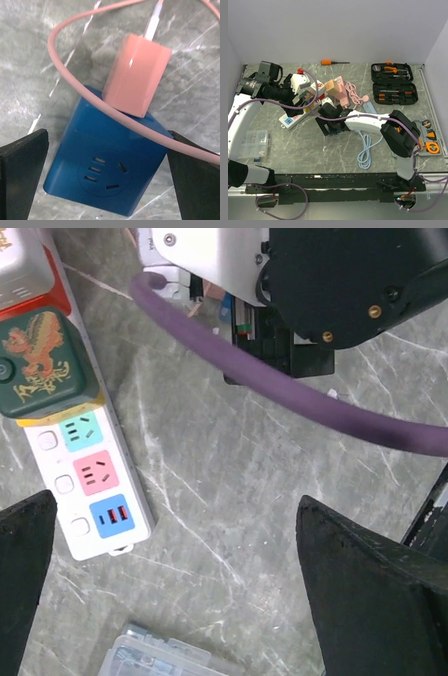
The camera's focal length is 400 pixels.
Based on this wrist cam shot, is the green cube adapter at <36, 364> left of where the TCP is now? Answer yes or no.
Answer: Yes
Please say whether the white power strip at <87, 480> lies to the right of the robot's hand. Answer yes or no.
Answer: No
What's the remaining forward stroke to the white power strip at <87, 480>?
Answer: 130 mm from the fingertips.
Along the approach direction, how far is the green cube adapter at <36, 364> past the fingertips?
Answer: Looks like 110 mm.
